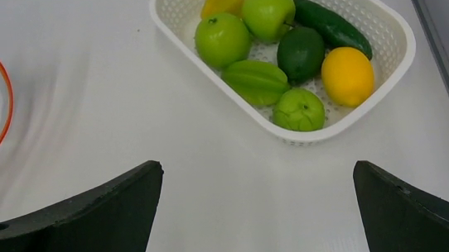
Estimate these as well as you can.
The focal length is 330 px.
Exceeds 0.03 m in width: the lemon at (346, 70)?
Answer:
Yes.
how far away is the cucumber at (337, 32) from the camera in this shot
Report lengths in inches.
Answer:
18.3 in.
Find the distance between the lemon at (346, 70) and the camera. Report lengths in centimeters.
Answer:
41.6 cm.
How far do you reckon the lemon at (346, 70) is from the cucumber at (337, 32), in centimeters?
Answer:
7.9 cm.
